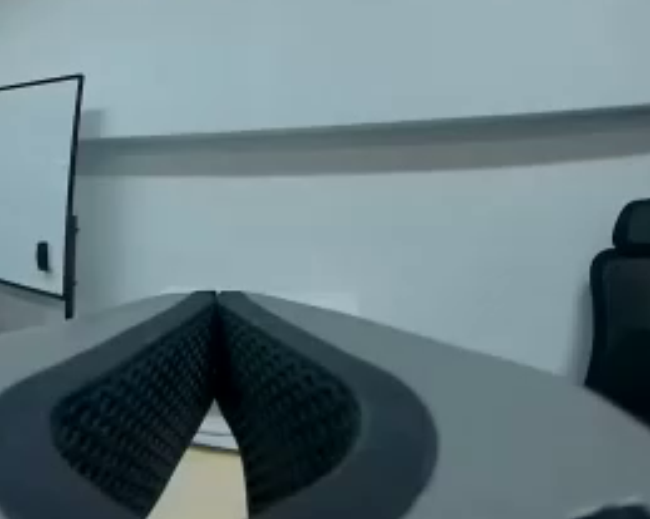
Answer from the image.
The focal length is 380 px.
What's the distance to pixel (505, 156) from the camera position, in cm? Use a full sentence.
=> From where the picture was taken, pixel (505, 156) is about 127 centimeters away.
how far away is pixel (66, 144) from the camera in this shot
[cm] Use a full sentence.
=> In camera coordinates, pixel (66, 144) has a depth of 119 centimeters.
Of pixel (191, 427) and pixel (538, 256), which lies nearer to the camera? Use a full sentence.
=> Looking at pixel (191, 427) and pixel (538, 256), what sits nearer the lens is pixel (191, 427).
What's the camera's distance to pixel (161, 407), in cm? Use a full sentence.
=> The camera sees pixel (161, 407) at a depth of 9 centimeters.
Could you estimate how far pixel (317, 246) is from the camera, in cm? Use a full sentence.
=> The camera's distance to pixel (317, 246) comes out to 141 centimeters.
